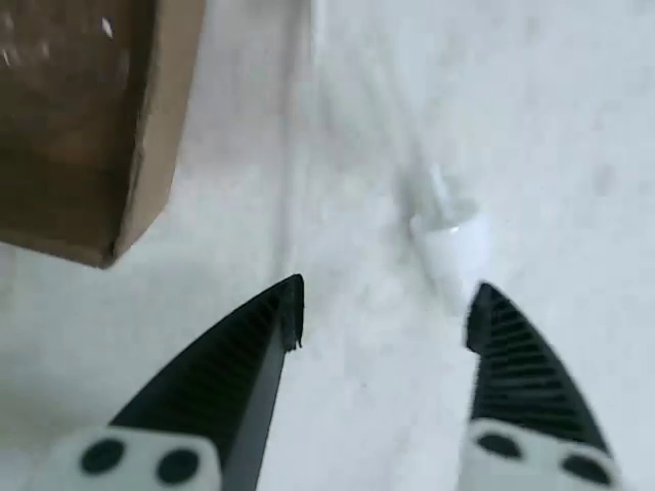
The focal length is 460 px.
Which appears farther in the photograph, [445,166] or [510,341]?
[445,166]

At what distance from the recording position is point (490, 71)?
5.87 inches

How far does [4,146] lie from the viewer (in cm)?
15.5

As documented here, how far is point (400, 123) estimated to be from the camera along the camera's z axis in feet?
0.509

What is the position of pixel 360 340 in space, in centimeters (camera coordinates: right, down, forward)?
(0.9, 3.8, 18.7)

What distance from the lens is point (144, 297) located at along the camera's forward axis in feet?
0.585

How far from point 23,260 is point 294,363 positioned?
0.360ft

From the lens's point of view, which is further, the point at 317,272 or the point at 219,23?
the point at 317,272

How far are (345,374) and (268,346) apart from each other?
9.1cm

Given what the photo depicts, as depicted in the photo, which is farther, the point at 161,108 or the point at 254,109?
the point at 254,109

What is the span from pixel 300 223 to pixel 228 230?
2.6cm

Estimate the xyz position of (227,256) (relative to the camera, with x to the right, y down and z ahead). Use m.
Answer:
(-0.041, 0.004, 0.173)

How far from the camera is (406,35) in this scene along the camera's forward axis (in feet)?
0.475

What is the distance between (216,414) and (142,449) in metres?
0.016

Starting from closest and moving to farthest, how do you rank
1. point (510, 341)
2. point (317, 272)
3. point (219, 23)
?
point (510, 341) < point (219, 23) < point (317, 272)

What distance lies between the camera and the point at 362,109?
0.153m

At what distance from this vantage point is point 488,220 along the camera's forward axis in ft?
0.549

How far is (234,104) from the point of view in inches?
6.00

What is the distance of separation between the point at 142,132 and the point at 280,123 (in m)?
0.055

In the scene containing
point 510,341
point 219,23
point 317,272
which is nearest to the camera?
point 510,341

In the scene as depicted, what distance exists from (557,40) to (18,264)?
0.204m

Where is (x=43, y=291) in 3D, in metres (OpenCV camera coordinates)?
(-0.113, 0.017, 0.177)

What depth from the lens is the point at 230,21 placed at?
143 millimetres
